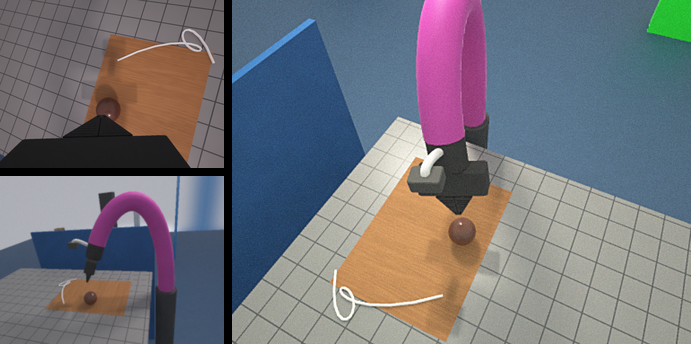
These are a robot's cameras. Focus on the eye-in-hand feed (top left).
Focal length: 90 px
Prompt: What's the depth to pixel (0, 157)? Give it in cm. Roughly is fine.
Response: The z-distance from the camera to pixel (0, 157) is 115 centimeters.

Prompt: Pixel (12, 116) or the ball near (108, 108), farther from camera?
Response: Between pixel (12, 116) and the ball near (108, 108), the greater distance from the camera belongs to pixel (12, 116).

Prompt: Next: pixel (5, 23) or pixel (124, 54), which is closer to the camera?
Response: Looking at pixel (5, 23) and pixel (124, 54), the camera sits closer to pixel (124, 54).

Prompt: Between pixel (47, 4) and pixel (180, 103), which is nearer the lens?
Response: Between pixel (180, 103) and pixel (47, 4), the one more in the foreground is pixel (180, 103).

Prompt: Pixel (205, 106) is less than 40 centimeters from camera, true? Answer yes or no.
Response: Yes.

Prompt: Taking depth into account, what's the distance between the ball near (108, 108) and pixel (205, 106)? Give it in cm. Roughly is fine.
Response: The segment joining the ball near (108, 108) and pixel (205, 106) has a length of 22 centimeters.

